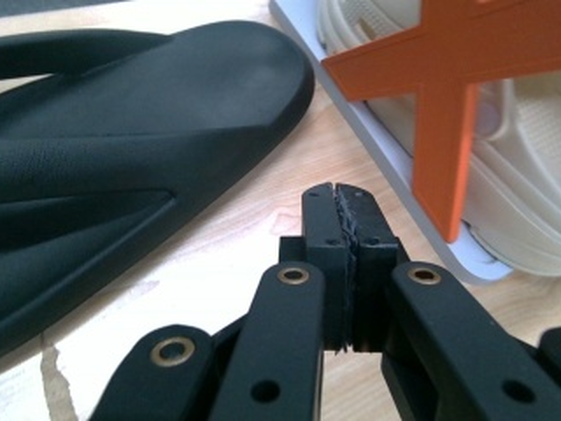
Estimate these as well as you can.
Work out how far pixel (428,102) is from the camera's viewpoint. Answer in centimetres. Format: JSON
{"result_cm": 18.7}
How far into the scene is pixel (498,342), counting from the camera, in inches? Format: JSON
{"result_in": 2.2}
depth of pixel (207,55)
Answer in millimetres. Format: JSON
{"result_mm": 221}
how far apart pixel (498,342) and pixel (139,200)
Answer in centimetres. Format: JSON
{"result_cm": 16.1}
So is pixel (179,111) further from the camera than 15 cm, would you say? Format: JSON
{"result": true}
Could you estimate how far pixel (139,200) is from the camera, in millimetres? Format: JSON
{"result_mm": 180}
